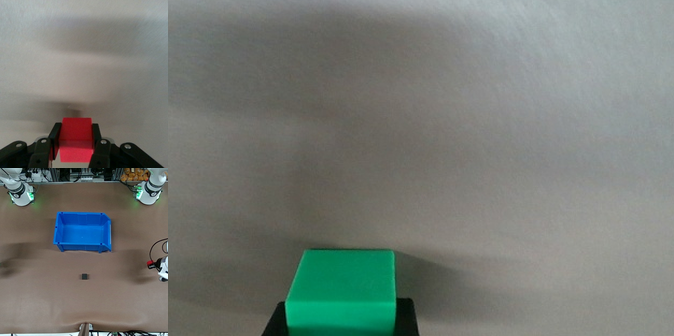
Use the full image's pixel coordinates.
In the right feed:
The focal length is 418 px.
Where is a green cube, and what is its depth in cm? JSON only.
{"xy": [342, 324], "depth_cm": 13.3}
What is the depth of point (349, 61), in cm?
14.1
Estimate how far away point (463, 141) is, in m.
0.15
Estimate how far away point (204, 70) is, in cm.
14.5
